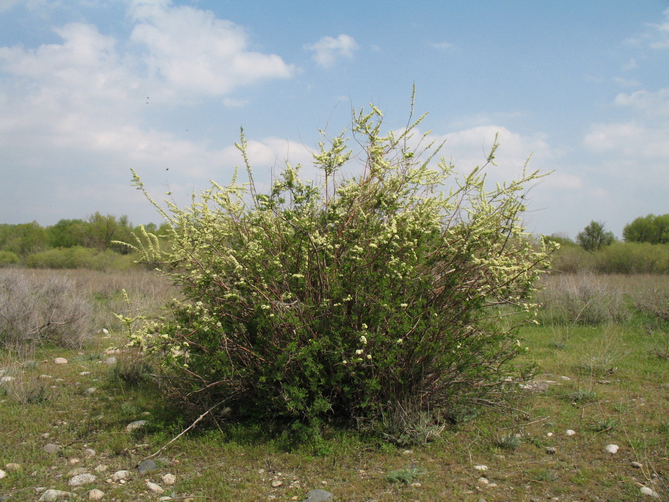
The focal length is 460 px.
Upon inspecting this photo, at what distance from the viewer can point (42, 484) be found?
3342 mm

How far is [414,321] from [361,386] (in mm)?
742

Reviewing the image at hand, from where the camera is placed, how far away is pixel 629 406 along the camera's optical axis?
4.61m

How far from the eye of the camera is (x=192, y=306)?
4.25 m

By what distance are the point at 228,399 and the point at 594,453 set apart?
10.1 feet

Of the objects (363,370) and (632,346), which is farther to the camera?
(632,346)

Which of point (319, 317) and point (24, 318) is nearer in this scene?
point (319, 317)

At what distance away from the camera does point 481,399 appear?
432 cm

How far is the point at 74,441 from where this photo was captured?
4066 millimetres

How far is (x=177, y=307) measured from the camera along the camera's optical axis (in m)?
4.39

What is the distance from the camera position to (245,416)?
171 inches

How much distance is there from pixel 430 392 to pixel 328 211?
184 cm

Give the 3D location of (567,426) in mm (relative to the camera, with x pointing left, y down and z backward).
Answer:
(-2114, 1594, -4172)

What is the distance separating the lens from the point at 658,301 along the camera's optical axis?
32.6 feet

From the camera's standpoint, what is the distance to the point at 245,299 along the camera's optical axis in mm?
4012

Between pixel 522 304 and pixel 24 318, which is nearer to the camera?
pixel 522 304

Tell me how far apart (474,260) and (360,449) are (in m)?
1.80

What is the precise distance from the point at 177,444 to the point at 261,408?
0.77m

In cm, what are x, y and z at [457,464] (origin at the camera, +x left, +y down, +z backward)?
(-95, 165, -355)

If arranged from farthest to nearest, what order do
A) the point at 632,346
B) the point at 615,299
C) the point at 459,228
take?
the point at 615,299 → the point at 632,346 → the point at 459,228

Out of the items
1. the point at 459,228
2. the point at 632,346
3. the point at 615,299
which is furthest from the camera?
the point at 615,299

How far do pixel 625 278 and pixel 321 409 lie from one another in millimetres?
21382

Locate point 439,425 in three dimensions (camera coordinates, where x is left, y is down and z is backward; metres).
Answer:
(-0.94, 1.57, -4.14)
